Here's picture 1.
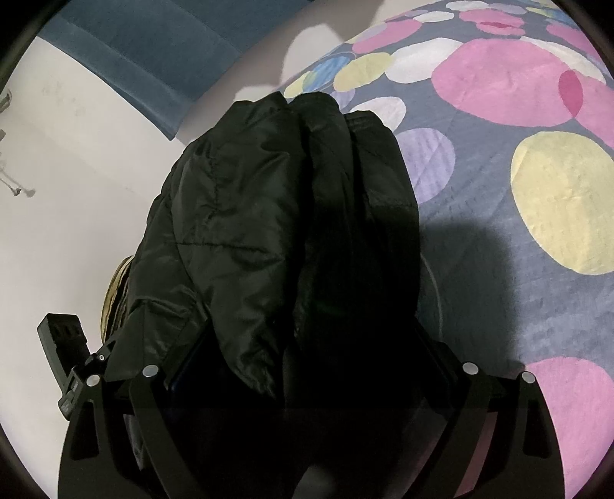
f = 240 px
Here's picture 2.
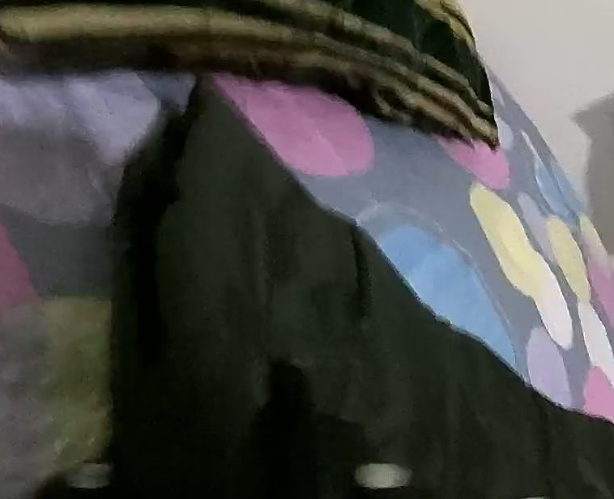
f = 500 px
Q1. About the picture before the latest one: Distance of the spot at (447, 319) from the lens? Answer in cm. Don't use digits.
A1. Ten centimetres.

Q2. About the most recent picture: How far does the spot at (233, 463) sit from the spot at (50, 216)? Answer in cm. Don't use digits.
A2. Eight centimetres.

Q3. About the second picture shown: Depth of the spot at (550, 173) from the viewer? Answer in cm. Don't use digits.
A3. Sixty-one centimetres.

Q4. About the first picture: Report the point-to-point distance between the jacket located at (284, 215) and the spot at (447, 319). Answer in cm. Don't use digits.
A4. Nine centimetres.

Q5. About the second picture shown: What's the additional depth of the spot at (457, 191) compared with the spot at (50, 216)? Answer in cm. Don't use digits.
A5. Twenty-two centimetres.

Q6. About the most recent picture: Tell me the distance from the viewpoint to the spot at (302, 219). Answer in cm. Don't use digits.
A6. Eighteen centimetres.

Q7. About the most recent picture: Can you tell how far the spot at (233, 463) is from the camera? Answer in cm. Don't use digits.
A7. Eleven centimetres.

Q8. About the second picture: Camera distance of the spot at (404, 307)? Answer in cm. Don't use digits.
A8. Twenty centimetres.

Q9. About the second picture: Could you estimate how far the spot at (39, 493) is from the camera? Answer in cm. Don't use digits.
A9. Eight centimetres.

